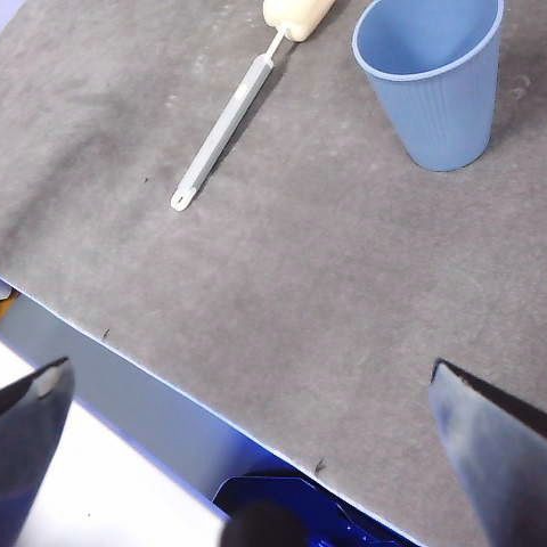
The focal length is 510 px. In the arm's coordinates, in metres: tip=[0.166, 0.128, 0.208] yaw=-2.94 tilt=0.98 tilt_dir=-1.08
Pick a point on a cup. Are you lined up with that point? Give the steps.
Cup: pixel (426, 54)
Where the gripper would land, going straight down: (391, 490)
Offset right in the image ≈ 0.069 m
Offset up in the image ≈ 0.253 m
Image right, in the arm's axes = (cos(yaw), sin(yaw)) = (cos(-2.94), sin(-2.94)) = (-0.980, -0.200)
Image up, in the arm's axes = (-sin(yaw), cos(yaw)) = (0.200, -0.980)
Move = offset right × image right + offset up × image up = 0.069 × (-0.980, -0.200) + 0.253 × (0.200, -0.980) = (-0.017, -0.262) m
New position = tip + move = (0.166, 0.128) + (-0.017, -0.262) = (0.149, -0.134) m
Length of the move = √((-0.017)² + (-0.262)²) = 0.263 m
Lined up (within 0.02 m)? 0.263 ≥ 0.02, so no
